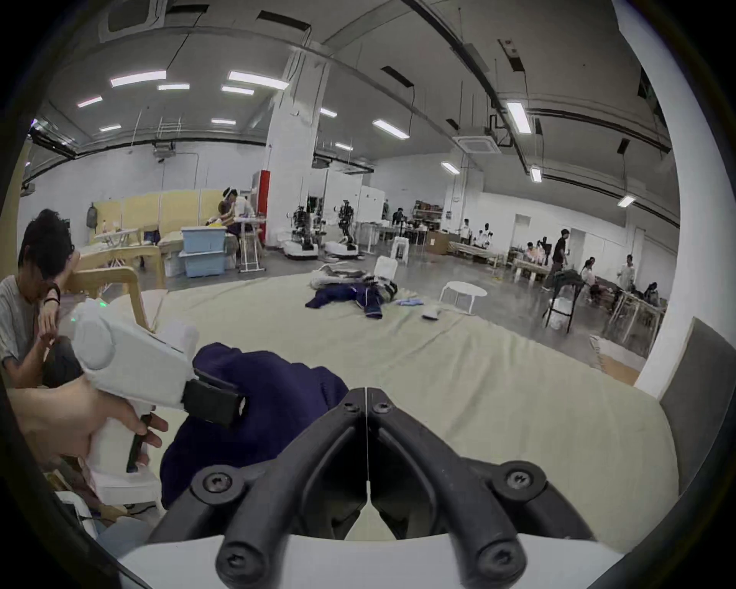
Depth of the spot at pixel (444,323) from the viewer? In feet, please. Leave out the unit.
2.6
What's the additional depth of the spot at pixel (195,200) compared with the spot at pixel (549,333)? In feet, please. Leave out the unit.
5.1
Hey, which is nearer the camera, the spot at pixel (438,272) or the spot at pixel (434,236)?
spot at pixel (438,272)
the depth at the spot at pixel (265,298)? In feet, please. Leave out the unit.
2.8
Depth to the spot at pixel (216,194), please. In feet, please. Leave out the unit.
12.9
